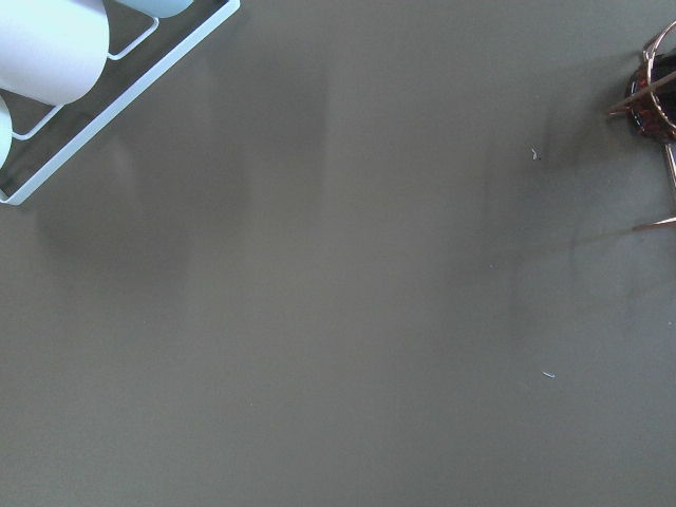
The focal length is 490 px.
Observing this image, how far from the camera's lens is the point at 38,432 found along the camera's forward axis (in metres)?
0.356

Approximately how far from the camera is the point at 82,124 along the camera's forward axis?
36.1 cm

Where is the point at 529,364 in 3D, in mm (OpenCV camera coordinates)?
(141, 80, 363)

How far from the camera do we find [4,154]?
28.1 centimetres

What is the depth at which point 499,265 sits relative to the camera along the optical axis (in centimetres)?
36.5

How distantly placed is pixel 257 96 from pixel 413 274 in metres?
0.176

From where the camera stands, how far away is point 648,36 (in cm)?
37.1

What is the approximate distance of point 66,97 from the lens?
279 mm

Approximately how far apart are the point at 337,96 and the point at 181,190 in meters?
0.135

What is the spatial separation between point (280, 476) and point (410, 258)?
0.186 m

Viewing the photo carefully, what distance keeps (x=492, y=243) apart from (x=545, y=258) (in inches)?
1.61

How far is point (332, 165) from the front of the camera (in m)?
0.365

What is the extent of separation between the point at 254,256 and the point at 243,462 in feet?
0.493

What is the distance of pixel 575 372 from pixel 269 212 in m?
0.255

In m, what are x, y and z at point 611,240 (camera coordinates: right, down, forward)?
(0.203, -0.012, 0.366)

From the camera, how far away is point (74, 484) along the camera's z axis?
13.98 inches

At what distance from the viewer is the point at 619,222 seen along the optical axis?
36.7 centimetres

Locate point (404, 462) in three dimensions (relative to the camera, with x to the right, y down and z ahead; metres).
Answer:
(0.048, 0.150, 0.359)
